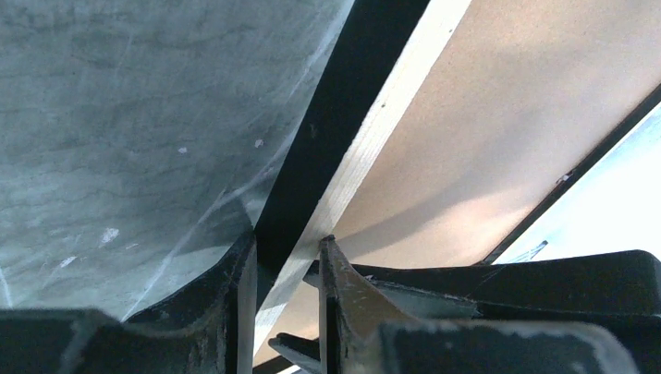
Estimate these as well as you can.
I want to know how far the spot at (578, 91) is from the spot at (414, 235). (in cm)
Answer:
11.6 cm
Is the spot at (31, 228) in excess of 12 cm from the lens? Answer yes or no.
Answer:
No
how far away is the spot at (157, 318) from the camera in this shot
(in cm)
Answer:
7.0 cm
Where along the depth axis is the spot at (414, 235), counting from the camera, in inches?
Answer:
9.6 in
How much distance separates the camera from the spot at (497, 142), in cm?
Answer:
20.6 cm
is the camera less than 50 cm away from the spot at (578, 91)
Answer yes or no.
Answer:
Yes
